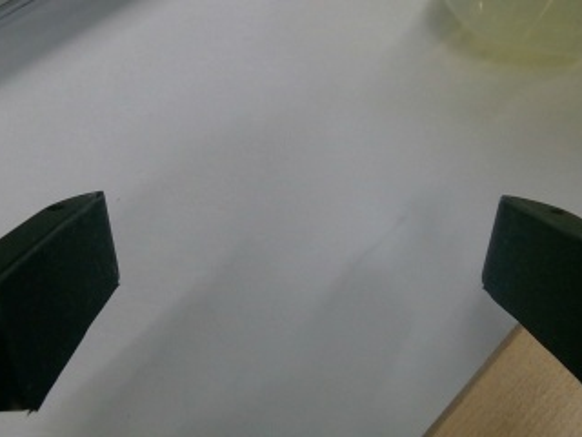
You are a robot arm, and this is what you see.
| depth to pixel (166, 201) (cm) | 13.7 |
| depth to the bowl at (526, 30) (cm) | 16.9 |
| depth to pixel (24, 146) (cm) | 14.9 |
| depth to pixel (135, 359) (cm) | 11.4 |
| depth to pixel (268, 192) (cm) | 13.9 |
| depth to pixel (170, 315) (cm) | 12.0 |
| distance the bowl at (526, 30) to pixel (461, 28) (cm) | 2.6 |
